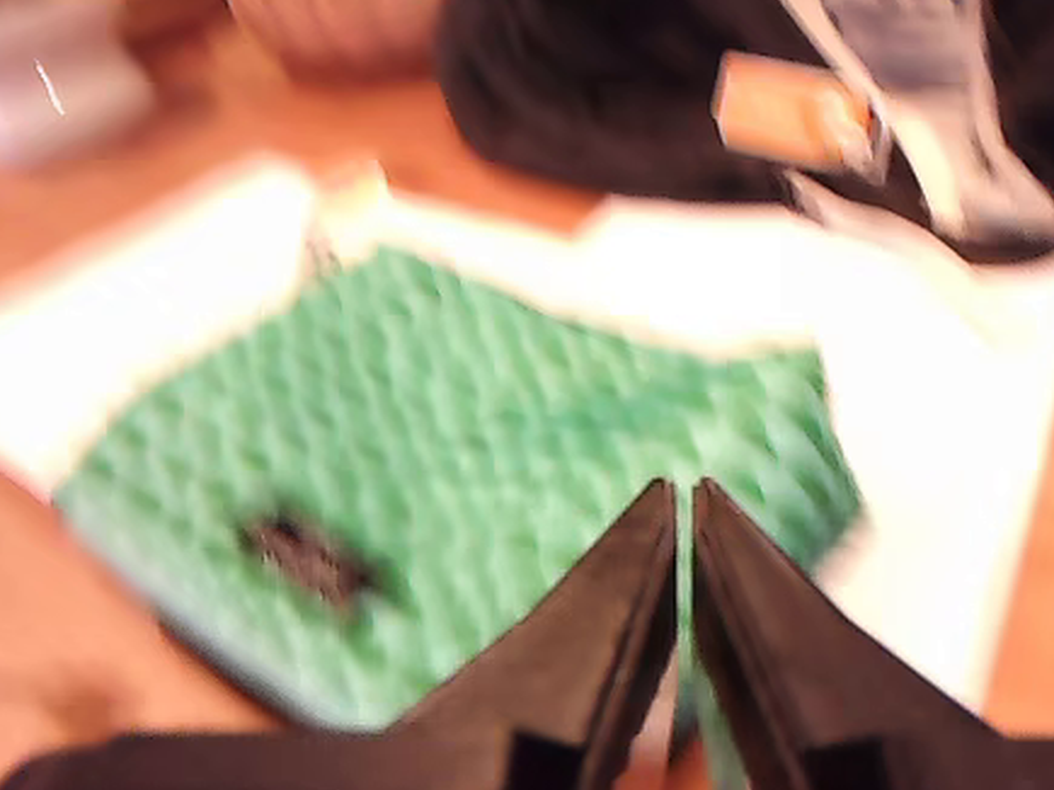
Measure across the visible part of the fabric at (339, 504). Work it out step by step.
Real span ≈ 16.7 cm
Endpoints: (131, 583), (714, 363)
Apparent span = sqrt((714 - 131)^2 + (583 - 363)^2) = 623 px
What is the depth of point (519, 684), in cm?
8.5
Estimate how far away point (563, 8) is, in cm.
58.0
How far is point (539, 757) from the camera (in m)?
0.062
